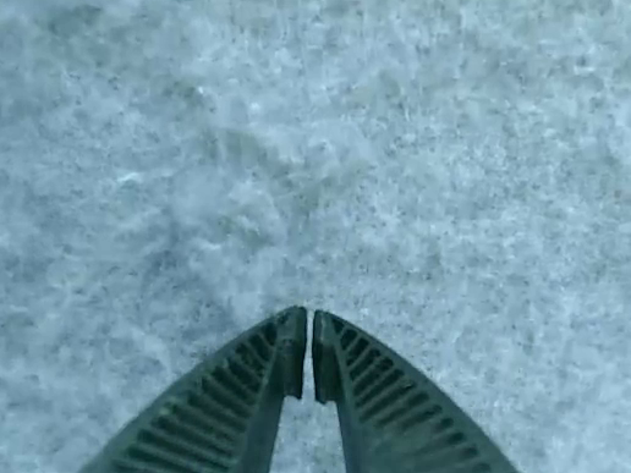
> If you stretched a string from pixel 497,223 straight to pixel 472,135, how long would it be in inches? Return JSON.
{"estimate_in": 0.9}
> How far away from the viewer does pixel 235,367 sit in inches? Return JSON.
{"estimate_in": 4.2}
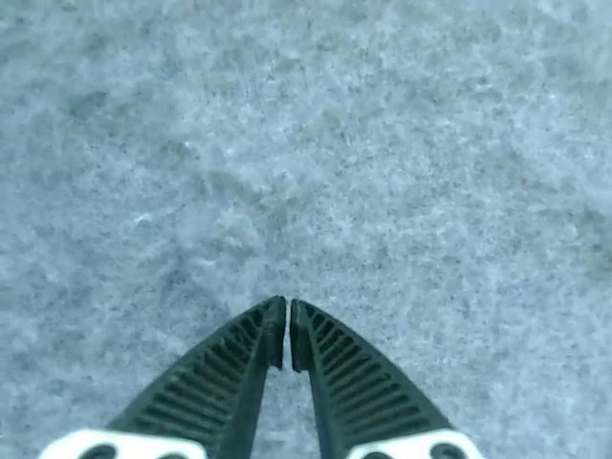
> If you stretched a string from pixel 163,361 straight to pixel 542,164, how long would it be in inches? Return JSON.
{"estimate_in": 5.4}
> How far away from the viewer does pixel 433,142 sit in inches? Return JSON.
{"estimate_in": 5.6}
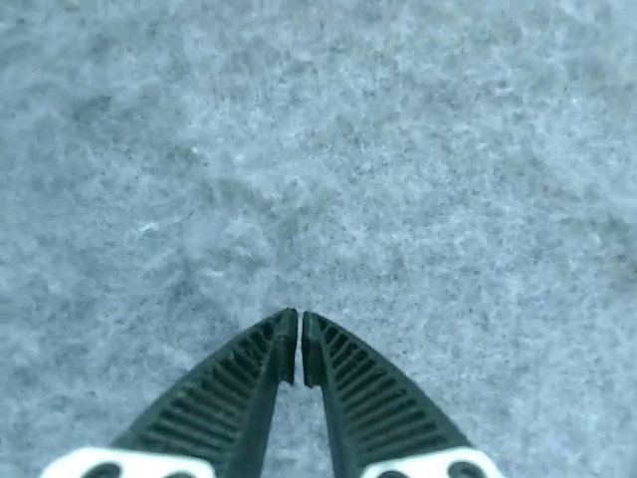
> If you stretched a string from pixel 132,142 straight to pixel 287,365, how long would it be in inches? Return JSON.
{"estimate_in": 3.5}
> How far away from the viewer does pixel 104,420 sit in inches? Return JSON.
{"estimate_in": 5.3}
